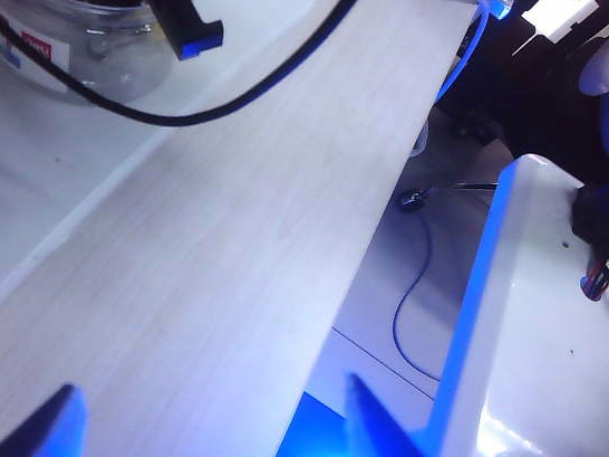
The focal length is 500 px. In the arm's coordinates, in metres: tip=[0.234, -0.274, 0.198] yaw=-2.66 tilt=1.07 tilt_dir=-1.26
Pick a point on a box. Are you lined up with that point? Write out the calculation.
Box: pixel (41, 45)
Spot straight below the gripper: (122, 452)
Error right in the picture ≈ -0.069 m
Error up in the picture ≈ 0.155 m
Picture right, in the arm's axes = (cos(yaw), sin(yaw)) = (cos(-2.66), sin(-2.66)) = (-0.886, -0.463)
Picture up, in the arm's axes = (-sin(yaw), cos(yaw)) = (0.463, -0.886)
Move = error right × picture right + error up × picture up = -0.069 × (-0.886, -0.463) + 0.155 × (0.463, -0.886) = (0.133, -0.105) m
New position = tip + move = (0.234, -0.274) + (0.133, -0.105) = (0.367, -0.379) m
Length of the move = √(0.133² + (-0.105)²) = 0.169 m
Lined up (within 0.02 m)? 0.169 ≥ 0.02, so no
